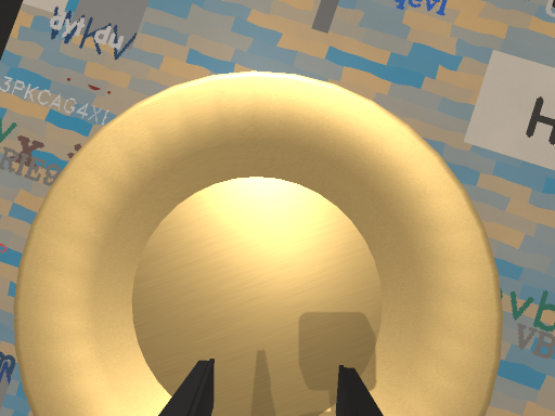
Along the camera's viewing axis, the plate located at (257,260) is 179 mm out.
The distance from the camera to the point at (377,195) is 172 mm.
The point at (267,30) lies at roughly 190 mm from the camera.
The camera is separated from the point at (248,220) by 181 mm.
The actual distance between the point at (260,26) and the plate located at (257,260) is close to 130 mm.
Out of the point at (304,5) and the point at (443,308), the one further from the camera is the point at (304,5).
